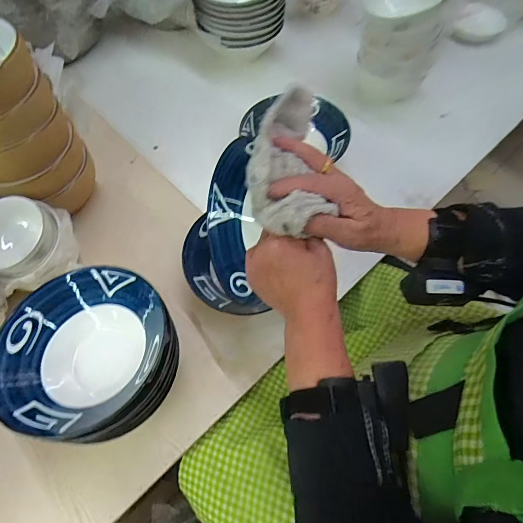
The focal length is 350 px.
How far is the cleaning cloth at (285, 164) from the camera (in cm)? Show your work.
Edges: (274, 101), (303, 237)
Actual size ≈ 12.7 cm
Apparent size = sqrt((303 - 274)^2 + (237 - 101)^2) = 139 px
Distance from the camera = focal length * actual size / apparent size = 350 * 12.7 / 139 = 32.0 cm
